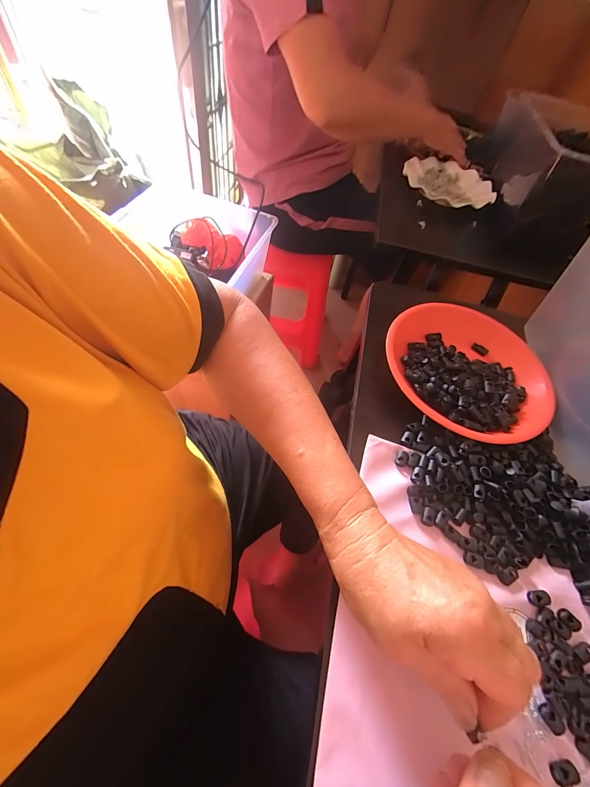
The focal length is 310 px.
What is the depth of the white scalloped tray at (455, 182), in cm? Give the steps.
Endpoints: (402, 170), (497, 195)
Physical size ~ 20.3 cm
Size in pixels = sqrt((497 - 402)**2 + (195 - 170)**2) = 98 px
Distance from the camera = focal length * physical size / size in pixels = 310 * 20.3 / 98 = 64.2 cm
